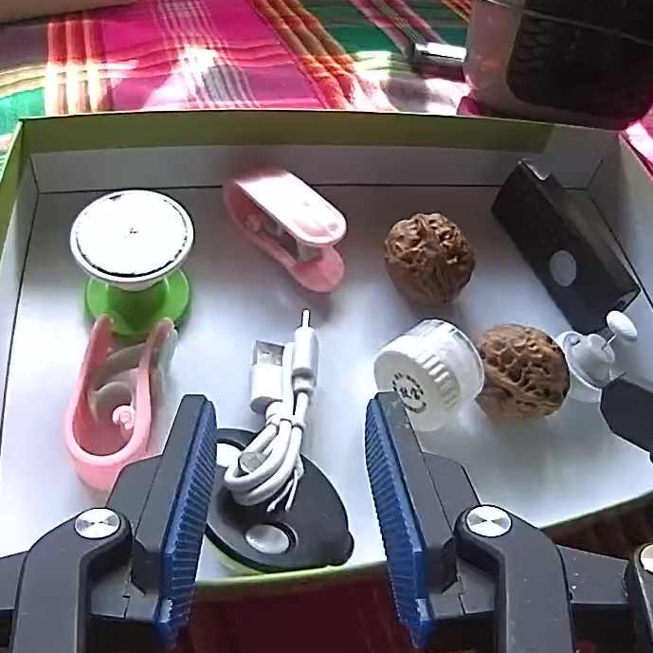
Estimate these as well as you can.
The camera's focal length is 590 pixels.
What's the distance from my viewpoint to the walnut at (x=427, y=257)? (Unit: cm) 17.9
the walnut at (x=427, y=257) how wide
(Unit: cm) 2.8
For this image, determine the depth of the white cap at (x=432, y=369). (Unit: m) 0.145
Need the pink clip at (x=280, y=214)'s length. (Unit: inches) 1.8
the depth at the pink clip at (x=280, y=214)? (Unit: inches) 7.0
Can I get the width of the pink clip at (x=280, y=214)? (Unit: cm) 2.6
